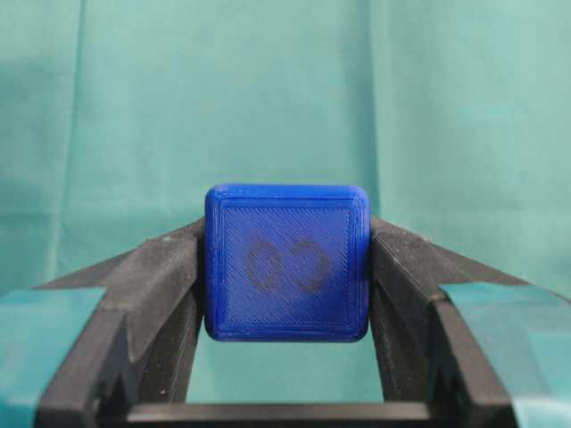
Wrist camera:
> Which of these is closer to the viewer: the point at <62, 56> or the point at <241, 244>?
point at <241, 244>
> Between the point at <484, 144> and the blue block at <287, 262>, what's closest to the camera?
blue block at <287, 262>
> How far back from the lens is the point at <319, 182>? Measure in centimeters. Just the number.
44.0
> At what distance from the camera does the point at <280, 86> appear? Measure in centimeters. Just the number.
45.7
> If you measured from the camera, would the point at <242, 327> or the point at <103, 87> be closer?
point at <242, 327>
